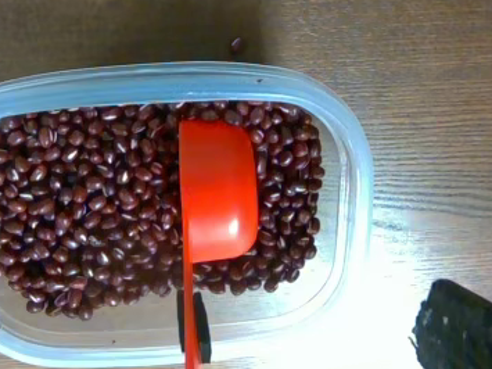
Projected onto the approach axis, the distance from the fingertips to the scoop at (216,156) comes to 8 cm.
